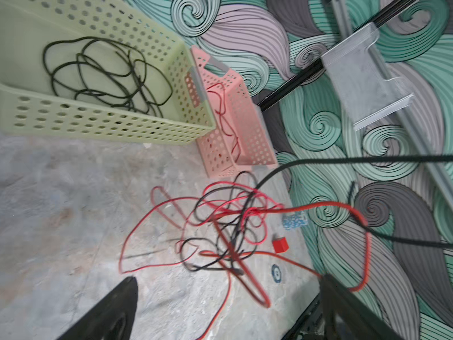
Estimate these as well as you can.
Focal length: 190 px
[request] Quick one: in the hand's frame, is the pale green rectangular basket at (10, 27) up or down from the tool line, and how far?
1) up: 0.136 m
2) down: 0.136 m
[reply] 1)
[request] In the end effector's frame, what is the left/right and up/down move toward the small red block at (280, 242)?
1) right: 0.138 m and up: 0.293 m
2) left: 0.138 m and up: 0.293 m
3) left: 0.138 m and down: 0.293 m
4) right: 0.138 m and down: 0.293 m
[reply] 4)
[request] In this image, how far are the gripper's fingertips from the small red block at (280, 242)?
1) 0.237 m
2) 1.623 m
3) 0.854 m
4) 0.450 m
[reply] 4)
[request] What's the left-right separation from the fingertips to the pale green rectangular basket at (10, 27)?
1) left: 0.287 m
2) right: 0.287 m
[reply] 1)
